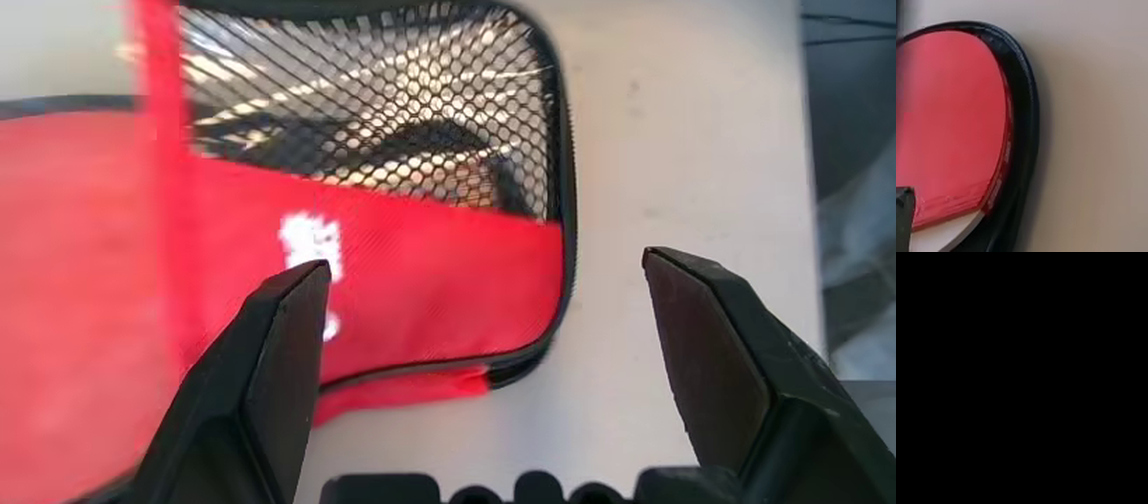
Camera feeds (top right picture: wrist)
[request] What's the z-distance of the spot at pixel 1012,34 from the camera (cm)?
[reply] About 35.5 centimetres.
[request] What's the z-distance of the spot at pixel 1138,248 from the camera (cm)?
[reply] About 22.9 centimetres.
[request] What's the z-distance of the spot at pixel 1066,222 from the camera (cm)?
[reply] About 25.3 centimetres.
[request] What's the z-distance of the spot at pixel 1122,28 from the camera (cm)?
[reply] About 31.3 centimetres.
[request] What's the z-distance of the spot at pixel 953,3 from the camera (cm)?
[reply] About 40.9 centimetres.
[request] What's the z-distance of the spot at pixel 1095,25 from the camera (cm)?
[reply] About 32.4 centimetres.
